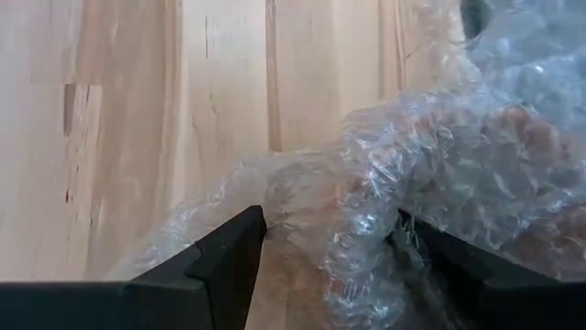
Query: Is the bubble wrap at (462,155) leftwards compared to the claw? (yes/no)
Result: No
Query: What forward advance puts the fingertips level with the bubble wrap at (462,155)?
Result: 12 millimeters
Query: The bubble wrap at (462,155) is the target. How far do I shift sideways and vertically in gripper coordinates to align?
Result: 54 millimeters right, 21 millimeters up
